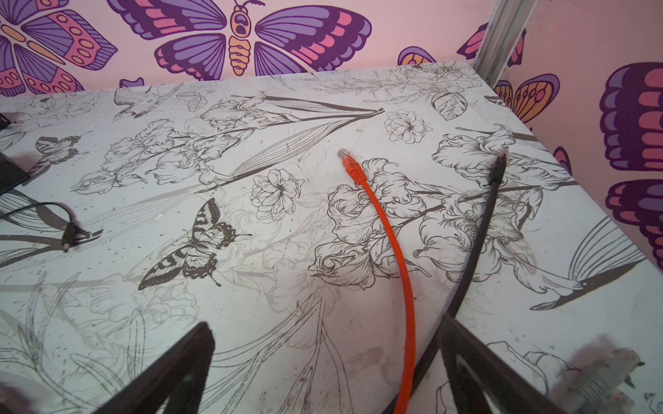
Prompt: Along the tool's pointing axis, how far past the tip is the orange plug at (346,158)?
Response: 181 mm

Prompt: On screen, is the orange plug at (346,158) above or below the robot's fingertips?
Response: above

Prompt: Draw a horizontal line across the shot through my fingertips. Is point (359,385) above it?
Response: no

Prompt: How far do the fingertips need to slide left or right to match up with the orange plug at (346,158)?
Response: 26 mm to the right

